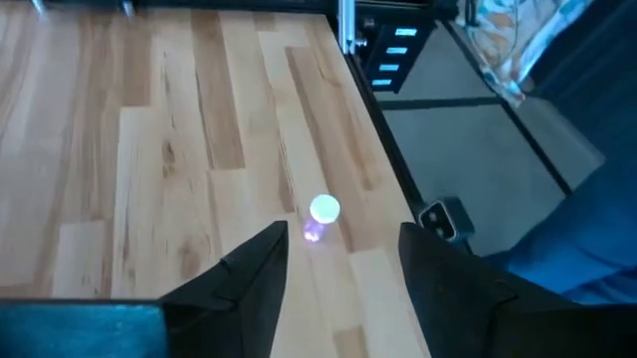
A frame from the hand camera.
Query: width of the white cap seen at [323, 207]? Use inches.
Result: Around 1.1 inches, I'd say.
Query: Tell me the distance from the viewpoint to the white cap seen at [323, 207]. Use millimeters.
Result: It's roughly 295 millimeters from the lens.
